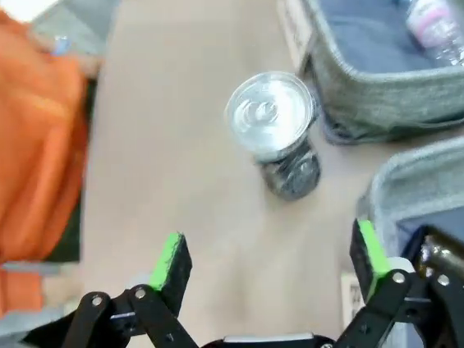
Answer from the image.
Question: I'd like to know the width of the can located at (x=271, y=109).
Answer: The width across the can located at (x=271, y=109) works out to 4.8 cm.

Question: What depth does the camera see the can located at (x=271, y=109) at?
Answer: The distance between the lens and the can located at (x=271, y=109) is 18.2 cm.

